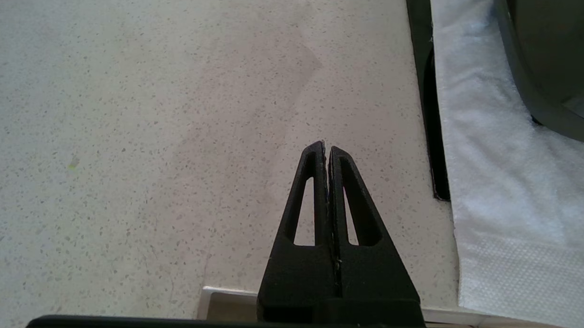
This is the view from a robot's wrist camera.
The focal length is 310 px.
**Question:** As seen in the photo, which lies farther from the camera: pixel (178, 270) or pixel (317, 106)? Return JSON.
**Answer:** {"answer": "pixel (317, 106)"}

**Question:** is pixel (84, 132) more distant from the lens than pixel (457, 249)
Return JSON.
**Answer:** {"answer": true}

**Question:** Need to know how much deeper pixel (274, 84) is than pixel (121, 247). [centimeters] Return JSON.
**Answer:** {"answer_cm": 9.6}

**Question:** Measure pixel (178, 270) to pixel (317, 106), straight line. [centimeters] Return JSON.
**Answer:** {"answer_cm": 22.3}

